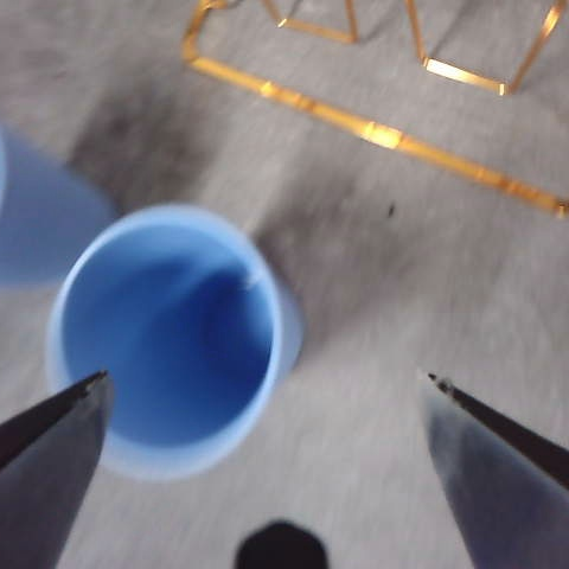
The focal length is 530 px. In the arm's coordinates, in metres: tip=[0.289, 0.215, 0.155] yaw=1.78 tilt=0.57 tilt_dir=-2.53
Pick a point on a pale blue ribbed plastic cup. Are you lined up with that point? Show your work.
Pale blue ribbed plastic cup: pixel (172, 302)
Where the gripper would land: (340, 374)
Gap right in the image ≈ -0.076 m
Gap up in the image ≈ 0.033 m
Image right, in the arm's axes = (cos(yaw), sin(yaw)) = (cos(1.78), sin(1.78)) = (-0.208, 0.978)
Image up, in the arm's axes = (-sin(yaw), cos(yaw)) = (-0.978, -0.208)
Move = gap right × image right + gap up × image up = -0.076 × (-0.208, 0.978) + 0.033 × (-0.978, -0.208) = (-0.016, -0.081) m
Goal = tip + move = (0.289, 0.215) + (-0.016, -0.081) = (0.273, 0.134) m
Length of the move = √((-0.016)² + (-0.081)²) = 0.083 m
Lined up (within 0.02 m)? 0.083 ≥ 0.02, so no
